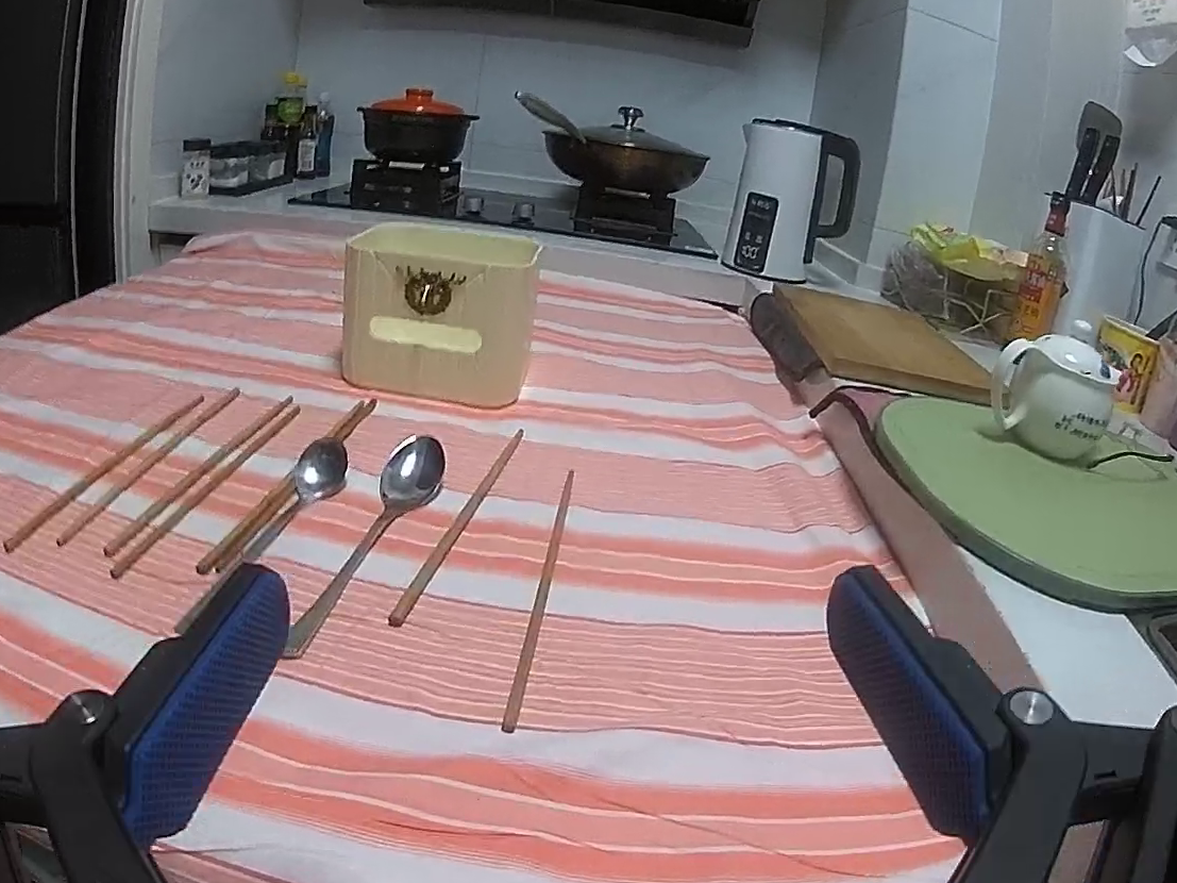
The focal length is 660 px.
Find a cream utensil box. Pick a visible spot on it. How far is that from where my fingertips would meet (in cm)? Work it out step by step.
Where the fingertips would meet: at (560, 552), depth ≈ 12.9 cm
Cream utensil box: at (439, 306), depth ≈ 52.3 cm
Ahead = object depth - fingertip depth = 52.3 - 12.9 = 39.4 cm
Right of the fingertips ≈ -9.4 cm
Down from the fingertips ≈ -9.0 cm
Total distance = √(ahead² + right² + down²) = √(39.4² + (-9.4)² + (-9.0)²) = 41.5 cm
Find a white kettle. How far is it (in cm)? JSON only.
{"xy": [782, 182], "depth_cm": 90.2}
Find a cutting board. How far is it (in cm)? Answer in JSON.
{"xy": [982, 489], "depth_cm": 35.5}
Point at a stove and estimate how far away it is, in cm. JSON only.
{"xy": [427, 192], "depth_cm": 119.5}
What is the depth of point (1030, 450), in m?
0.42
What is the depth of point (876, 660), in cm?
8.7
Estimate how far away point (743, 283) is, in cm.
95.1
